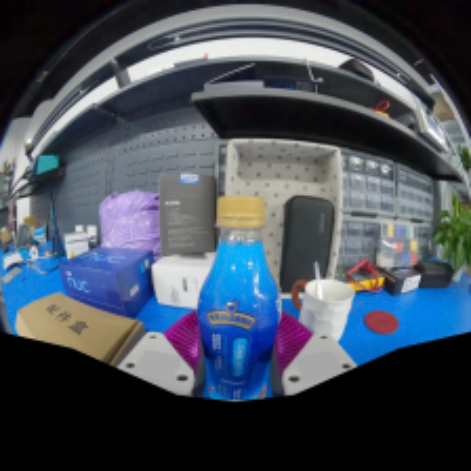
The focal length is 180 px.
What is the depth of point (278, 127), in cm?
48.0
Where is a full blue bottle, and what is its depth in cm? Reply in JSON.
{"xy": [238, 305], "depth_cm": 9.0}
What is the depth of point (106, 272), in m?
0.247
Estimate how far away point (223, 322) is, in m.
0.090
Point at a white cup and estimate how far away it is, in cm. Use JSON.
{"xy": [326, 308], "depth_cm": 21.4}
